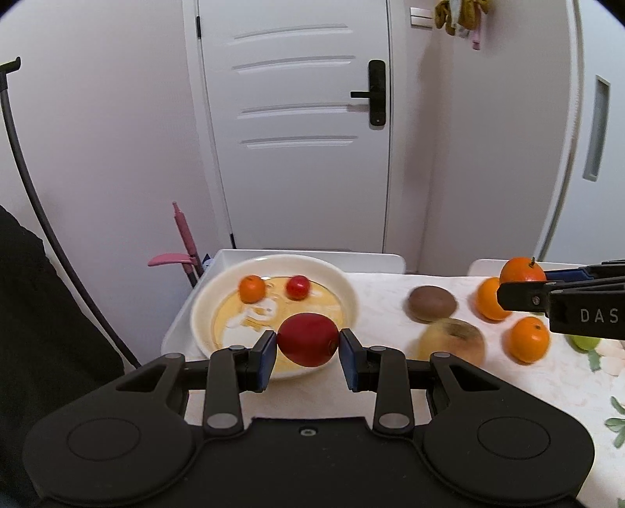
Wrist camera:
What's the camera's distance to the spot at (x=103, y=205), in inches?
25.3 in, roughly.
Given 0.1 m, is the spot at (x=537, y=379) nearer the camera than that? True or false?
False.
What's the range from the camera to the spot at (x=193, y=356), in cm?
The spot at (x=193, y=356) sits about 30.3 cm away.
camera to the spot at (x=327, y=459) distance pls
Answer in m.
0.050 m or so.
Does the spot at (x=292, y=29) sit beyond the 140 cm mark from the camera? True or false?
False.
